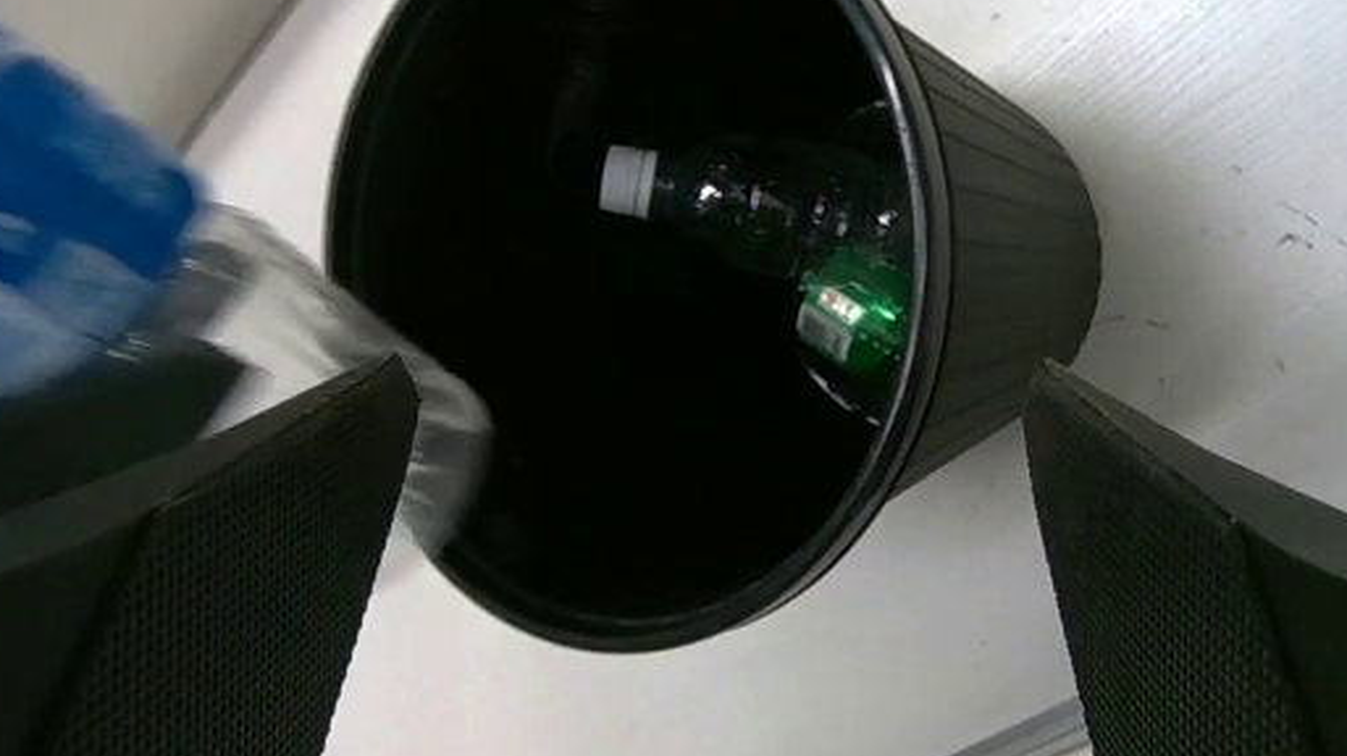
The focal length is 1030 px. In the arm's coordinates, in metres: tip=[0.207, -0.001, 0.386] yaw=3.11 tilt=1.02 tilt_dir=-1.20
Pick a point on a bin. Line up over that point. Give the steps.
Bin: at (1009, 227)
Spot straight below the gripper: (1189, 314)
Offset right in the image ≈ -0.027 m
Offset up in the image ≈ 0.032 m
Image right, in the arm's axes = (cos(yaw), sin(yaw)) = (cos(3.11), sin(3.11)) = (-1.000, 0.032)
Image up, in the arm's axes = (-sin(yaw), cos(yaw)) = (-0.032, -1.000)
Move = offset right · image right + offset up · image up = -0.027 · (-1.000, 0.032) + 0.032 · (-0.032, -1.000) = (0.026, -0.033) m
Goal = tip + move = (0.207, -0.001) + (0.026, -0.033) = (0.233, -0.034) m
Distance to move = √(0.026² + (-0.033)²) = 0.042 m
Lined up before the move (within 0.02 m)? 0.042 ≥ 0.02, so no
